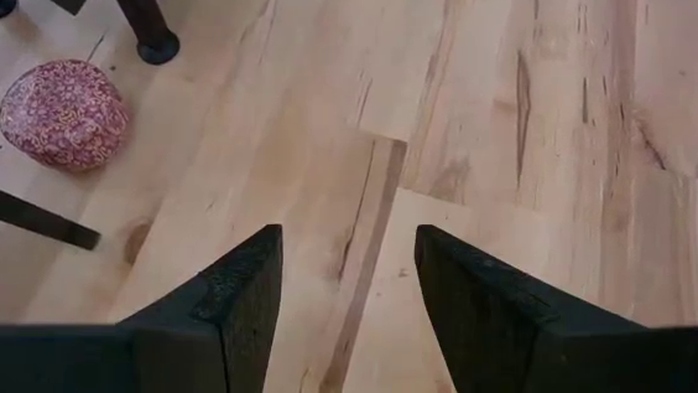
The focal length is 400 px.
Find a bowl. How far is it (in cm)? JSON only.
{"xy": [63, 114], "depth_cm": 21.8}
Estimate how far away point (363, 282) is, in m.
0.221
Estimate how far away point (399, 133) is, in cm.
25.5
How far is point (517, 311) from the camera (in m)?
0.062
